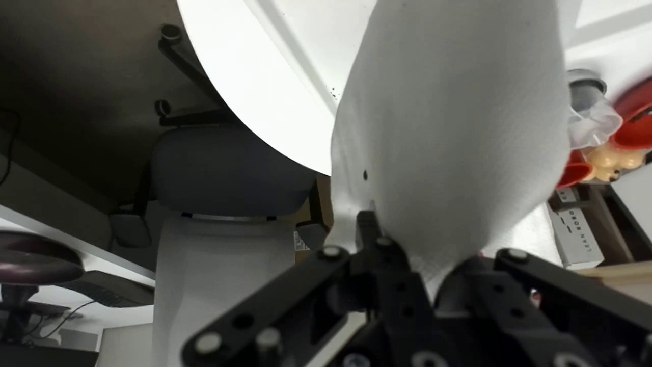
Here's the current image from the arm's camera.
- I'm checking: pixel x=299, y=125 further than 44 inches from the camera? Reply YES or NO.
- NO.
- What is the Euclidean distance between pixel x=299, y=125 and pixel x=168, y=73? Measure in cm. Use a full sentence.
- A string stretched from pixel x=299, y=125 to pixel x=168, y=73 would measure 93.2 centimetres.
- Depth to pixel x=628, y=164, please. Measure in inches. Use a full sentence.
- The camera sees pixel x=628, y=164 at a depth of 25.3 inches.
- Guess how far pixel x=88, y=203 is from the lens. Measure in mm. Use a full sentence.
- Pixel x=88, y=203 is at a depth of 1861 millimetres.
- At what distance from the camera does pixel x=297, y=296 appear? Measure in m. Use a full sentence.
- The distance from the camera to pixel x=297, y=296 is 0.099 metres.
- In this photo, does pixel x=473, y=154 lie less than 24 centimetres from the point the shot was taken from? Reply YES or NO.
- YES.
